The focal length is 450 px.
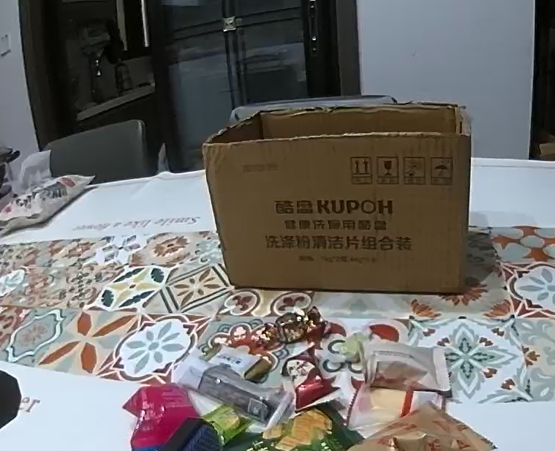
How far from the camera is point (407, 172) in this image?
347 mm

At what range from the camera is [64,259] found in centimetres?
64.6

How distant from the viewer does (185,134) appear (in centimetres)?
191.2

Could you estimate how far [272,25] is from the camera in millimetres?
1607

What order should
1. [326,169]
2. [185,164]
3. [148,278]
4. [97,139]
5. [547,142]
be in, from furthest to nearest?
[185,164], [547,142], [97,139], [148,278], [326,169]

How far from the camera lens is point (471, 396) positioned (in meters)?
0.272

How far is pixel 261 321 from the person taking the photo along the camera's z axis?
0.405 metres

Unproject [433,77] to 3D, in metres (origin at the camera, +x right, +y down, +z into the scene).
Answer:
(0.500, -0.517, 1.410)

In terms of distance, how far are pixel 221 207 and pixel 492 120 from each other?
1.301 meters

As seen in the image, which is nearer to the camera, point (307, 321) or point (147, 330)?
point (307, 321)

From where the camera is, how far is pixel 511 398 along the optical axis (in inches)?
10.23

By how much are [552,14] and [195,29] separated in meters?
3.322

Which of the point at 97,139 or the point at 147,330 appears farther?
the point at 97,139

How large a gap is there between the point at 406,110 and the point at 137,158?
0.794 metres

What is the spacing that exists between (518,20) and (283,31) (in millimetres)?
838

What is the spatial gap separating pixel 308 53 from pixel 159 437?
5.068 feet

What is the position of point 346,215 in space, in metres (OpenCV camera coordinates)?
(0.059, -0.008, 0.382)

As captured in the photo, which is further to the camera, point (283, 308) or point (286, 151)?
point (283, 308)

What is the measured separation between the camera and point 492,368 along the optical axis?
0.291m

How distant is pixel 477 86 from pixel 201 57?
1.067m

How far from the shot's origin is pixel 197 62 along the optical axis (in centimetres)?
175.8

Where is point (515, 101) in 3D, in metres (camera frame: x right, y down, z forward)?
(0.783, -0.454, 1.351)

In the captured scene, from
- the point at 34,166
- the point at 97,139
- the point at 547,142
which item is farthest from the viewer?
the point at 547,142
